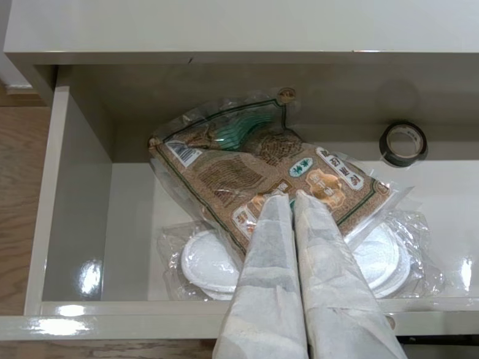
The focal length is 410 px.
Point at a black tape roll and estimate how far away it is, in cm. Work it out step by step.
Position in the image: (405, 127)
Opposite edges: (381, 153), (423, 133)
Size in the image = sqrt((423 - 381)^2 + (153 - 133)^2) = 47 px
Actual size ≈ 6.7 cm
Depth = focal length * actual size / size in the image = 410 * 6.7 / 47 = 58.4 cm
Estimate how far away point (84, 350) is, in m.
0.923
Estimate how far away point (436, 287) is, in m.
0.550
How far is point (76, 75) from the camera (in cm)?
46.8
